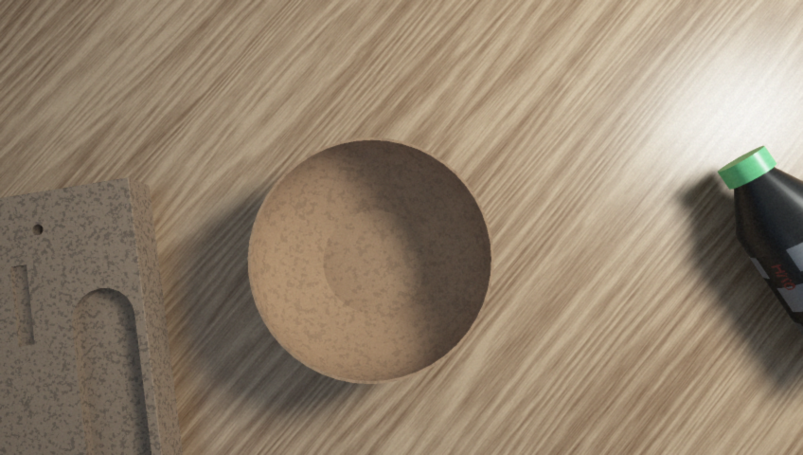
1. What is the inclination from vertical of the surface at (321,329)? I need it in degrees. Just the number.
48
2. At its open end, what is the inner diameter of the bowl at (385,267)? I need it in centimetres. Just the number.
13.9
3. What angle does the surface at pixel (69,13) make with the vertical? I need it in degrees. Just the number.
90
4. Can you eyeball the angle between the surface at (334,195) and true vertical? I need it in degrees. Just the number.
52
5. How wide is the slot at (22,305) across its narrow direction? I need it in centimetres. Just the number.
1.0
